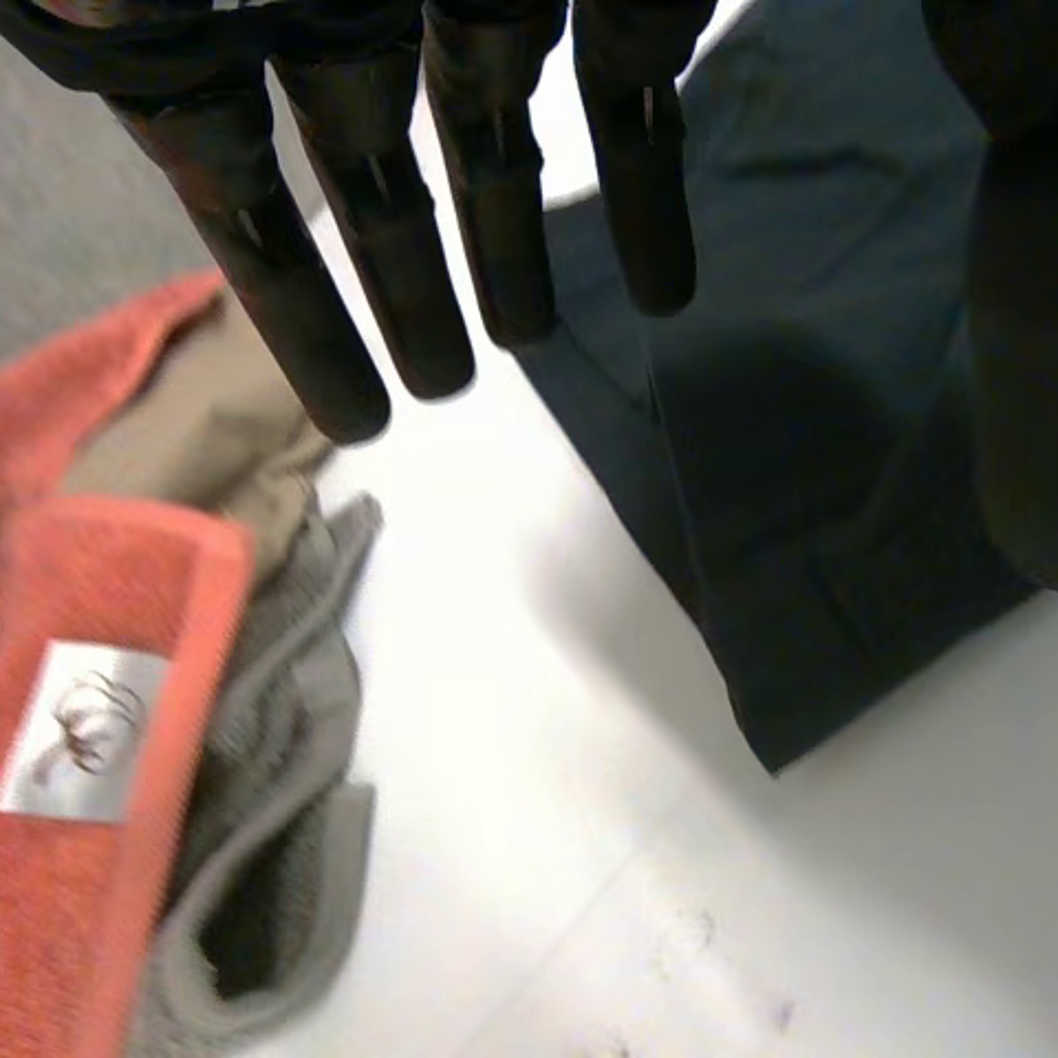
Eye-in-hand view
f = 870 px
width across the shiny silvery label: 3.3 centimetres.
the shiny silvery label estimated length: 5.0 centimetres.
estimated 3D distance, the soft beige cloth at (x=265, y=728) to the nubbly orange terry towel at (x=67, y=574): 8.1 centimetres.
